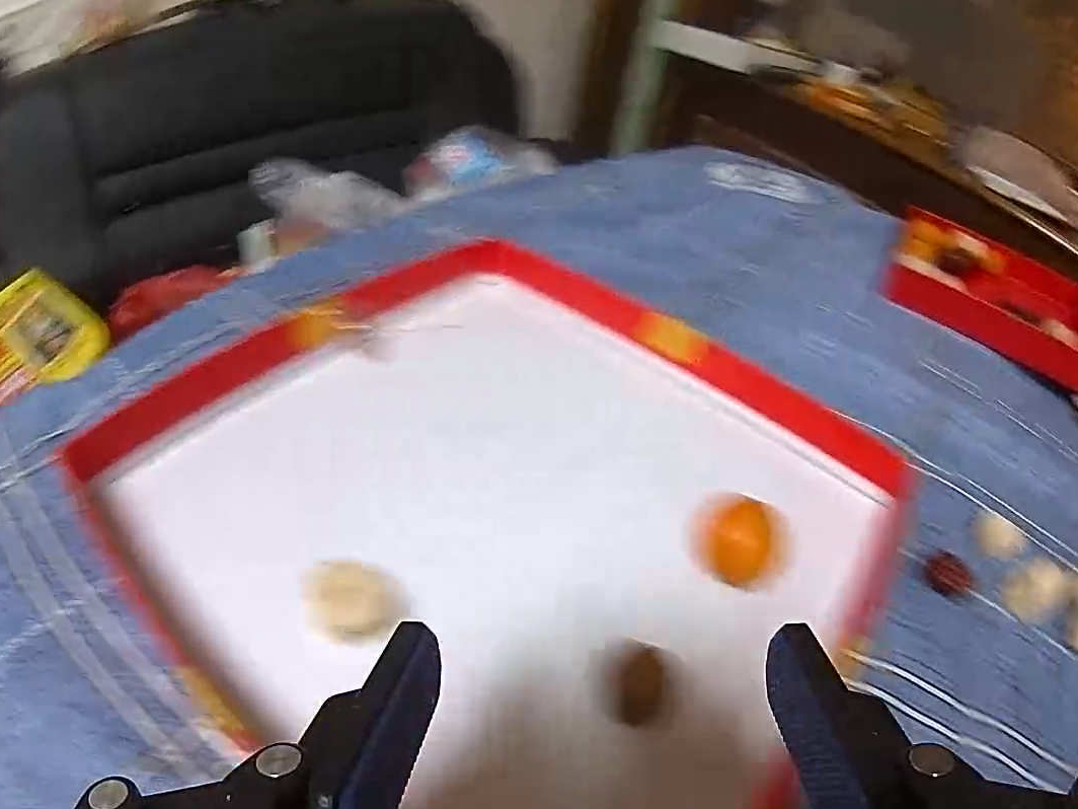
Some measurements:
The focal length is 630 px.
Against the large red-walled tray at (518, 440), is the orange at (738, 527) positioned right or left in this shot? Right
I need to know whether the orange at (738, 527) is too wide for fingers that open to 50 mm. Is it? No
